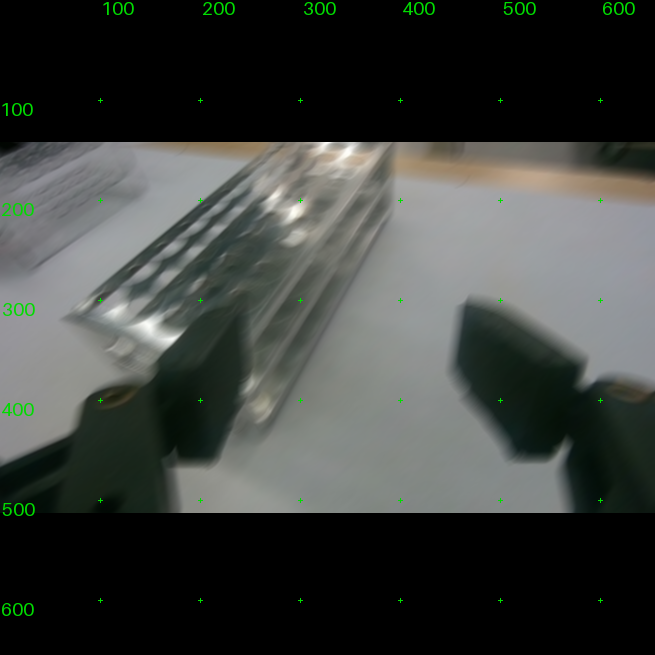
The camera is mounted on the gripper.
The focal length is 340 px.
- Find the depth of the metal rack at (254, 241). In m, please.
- about 0.199 meters
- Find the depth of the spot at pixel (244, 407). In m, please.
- about 0.168 meters
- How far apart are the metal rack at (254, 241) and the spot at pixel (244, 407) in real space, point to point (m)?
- about 0.096 meters
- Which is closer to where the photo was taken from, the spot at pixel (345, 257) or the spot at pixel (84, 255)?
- the spot at pixel (345, 257)
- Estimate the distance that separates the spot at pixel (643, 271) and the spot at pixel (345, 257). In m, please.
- about 0.231 meters
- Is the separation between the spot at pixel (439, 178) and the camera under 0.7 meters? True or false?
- true
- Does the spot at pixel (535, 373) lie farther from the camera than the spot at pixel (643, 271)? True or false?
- false
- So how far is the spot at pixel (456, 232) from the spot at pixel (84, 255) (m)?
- about 0.366 meters
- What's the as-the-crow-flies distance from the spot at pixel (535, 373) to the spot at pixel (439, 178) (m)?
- about 0.404 meters
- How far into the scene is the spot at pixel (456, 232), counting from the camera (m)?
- about 0.310 meters
